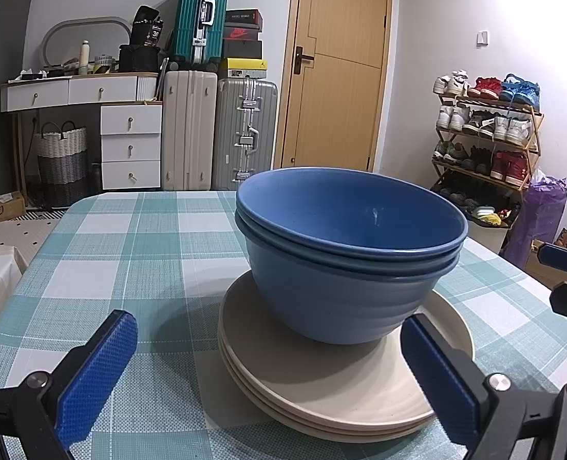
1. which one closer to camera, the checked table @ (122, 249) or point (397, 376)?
point (397, 376)
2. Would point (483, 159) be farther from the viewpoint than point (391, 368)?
yep
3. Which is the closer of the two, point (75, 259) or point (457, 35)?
point (75, 259)
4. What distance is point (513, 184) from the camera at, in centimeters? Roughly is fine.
approximately 166 cm
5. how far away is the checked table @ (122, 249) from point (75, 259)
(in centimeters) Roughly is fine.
approximately 7 cm
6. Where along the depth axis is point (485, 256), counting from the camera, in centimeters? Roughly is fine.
approximately 49 cm
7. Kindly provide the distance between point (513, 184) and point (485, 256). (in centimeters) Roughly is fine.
approximately 170 cm
